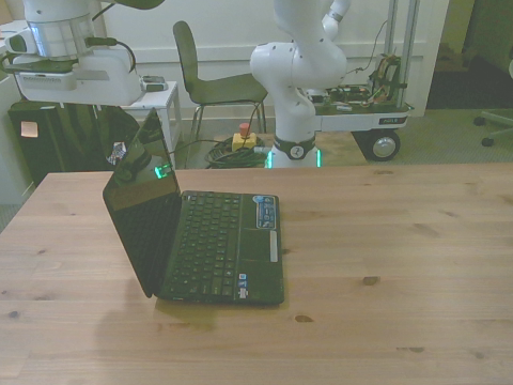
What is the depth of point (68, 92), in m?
0.643
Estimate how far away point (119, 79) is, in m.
0.603
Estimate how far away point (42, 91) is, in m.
0.657
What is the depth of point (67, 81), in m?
0.633
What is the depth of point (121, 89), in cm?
61.2
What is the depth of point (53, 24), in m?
0.562
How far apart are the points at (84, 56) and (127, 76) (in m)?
0.066
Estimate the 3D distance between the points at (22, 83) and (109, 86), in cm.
15.7
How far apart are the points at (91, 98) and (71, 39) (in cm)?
9.0
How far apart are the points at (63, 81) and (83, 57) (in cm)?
6.1
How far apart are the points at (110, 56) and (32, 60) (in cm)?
12.7
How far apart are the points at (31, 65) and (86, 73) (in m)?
0.095
